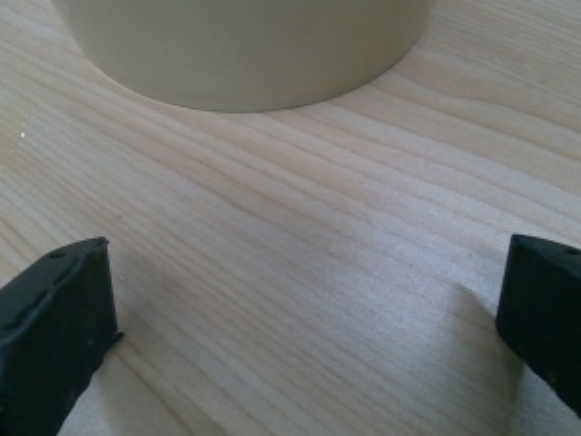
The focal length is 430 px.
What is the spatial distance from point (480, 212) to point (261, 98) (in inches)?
2.67

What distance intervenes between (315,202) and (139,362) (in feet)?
0.192

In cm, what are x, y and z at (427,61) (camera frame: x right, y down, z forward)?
(4.4, -5.1, 14.1)

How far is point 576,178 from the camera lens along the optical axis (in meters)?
0.121

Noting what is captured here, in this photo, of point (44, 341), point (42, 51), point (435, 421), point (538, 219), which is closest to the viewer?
point (44, 341)

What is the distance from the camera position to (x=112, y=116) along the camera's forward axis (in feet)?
0.413

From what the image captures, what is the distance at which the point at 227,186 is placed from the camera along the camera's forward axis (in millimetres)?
116

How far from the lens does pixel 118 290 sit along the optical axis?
0.101m

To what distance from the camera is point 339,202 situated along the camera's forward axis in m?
0.115

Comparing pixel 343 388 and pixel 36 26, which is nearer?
pixel 343 388

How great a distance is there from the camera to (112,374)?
0.091 m

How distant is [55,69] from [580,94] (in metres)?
0.166

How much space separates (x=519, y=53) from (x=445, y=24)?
0.086 feet

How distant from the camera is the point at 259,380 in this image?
9.3cm

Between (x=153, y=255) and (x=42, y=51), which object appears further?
(x=42, y=51)

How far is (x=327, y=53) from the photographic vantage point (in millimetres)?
115

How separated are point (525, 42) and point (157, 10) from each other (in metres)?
0.121

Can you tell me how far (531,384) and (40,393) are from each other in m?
0.096

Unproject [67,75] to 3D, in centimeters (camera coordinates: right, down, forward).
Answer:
(-7.2, -4.6, 13.3)

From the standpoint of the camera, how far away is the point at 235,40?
105mm

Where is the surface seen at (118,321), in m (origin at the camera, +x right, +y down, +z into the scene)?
(-0.040, 0.024, 0.097)

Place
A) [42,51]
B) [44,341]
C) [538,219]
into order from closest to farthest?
[44,341] → [538,219] → [42,51]

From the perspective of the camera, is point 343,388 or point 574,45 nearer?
point 343,388
